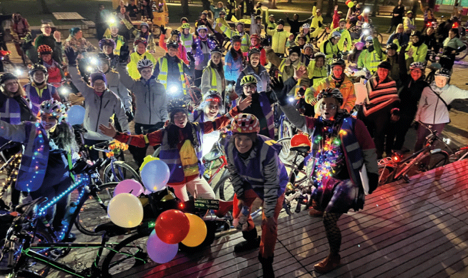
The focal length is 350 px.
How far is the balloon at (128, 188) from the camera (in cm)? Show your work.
Opposite edges: (114, 190), (143, 190)
True size ~ 36.0 cm
Size in pixels = 143 - 114 = 29 px
Depth = focal length * true size / size in pixels = 350 * 36.0 / 29 = 434.5 cm
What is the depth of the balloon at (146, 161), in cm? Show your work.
Opposite edges: (139, 169), (158, 157)
True size ~ 28.5 cm
Size in pixels = sqrt((158 - 139)**2 + (169 - 157)**2) = 22 px
Depth = focal length * true size / size in pixels = 350 * 28.5 / 22 = 453.4 cm
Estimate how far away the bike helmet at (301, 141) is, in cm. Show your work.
Opposite edges: (290, 142), (310, 141)
True size ~ 31.3 cm
Size in pixels = sqrt((310 - 290)**2 + (142 - 141)**2) = 20 px
Depth = focal length * true size / size in pixels = 350 * 31.3 / 20 = 547.8 cm
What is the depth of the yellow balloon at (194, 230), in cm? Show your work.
Opposite edges: (193, 214), (193, 247)
True size ~ 36.2 cm
Size in pixels = 247 - 214 = 33 px
Depth = focal length * true size / size in pixels = 350 * 36.2 / 33 = 383.9 cm
